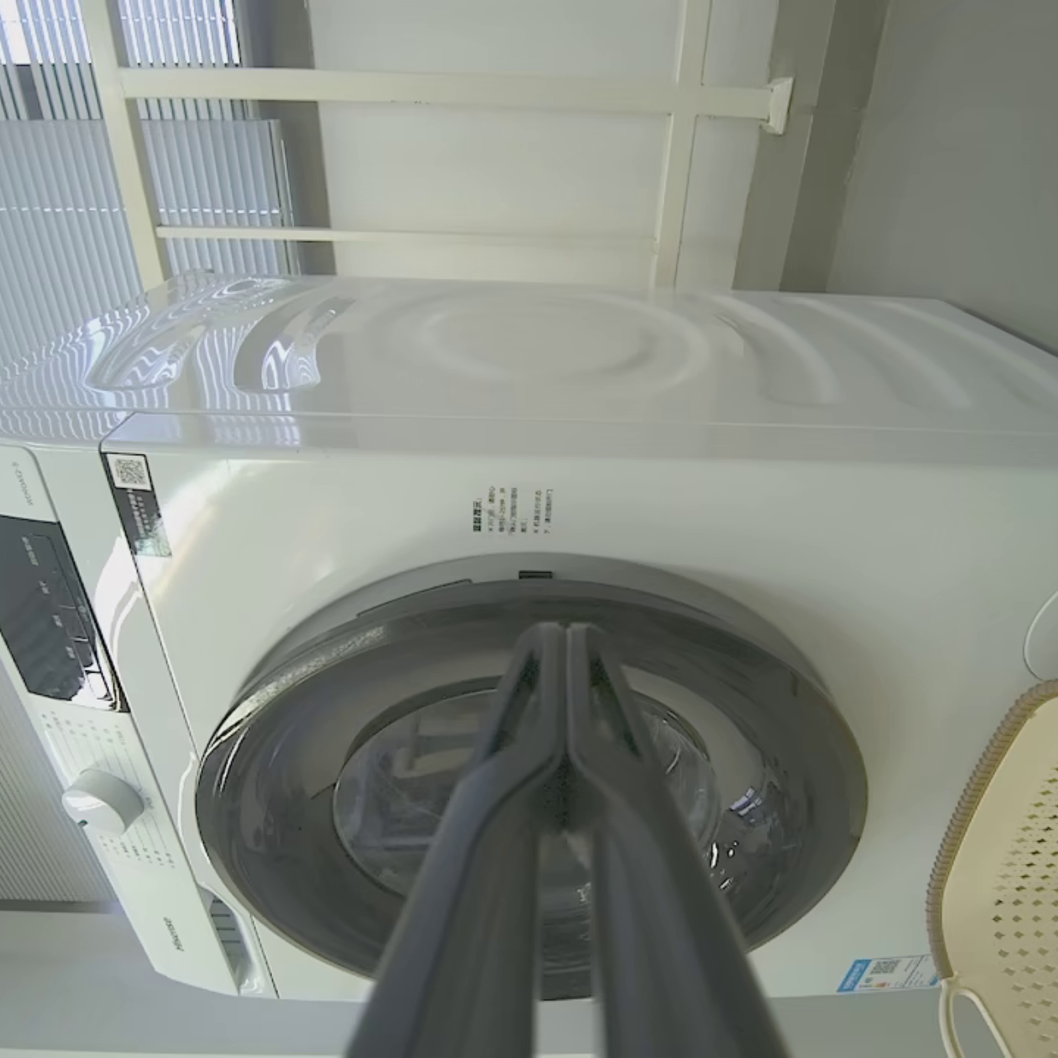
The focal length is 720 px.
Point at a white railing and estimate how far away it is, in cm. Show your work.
Pixel: (691, 100)
Opposite edges: (109, 143), (692, 143)
Apparent span = 692 - 109 = 583 px
Actual span ~ 79.1 cm
Depth = focal length * actual span / apparent span = 720 * 79.1 / 583 = 97.7 cm
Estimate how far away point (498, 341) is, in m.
0.534
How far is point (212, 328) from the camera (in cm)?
55.4
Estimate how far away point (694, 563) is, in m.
0.438
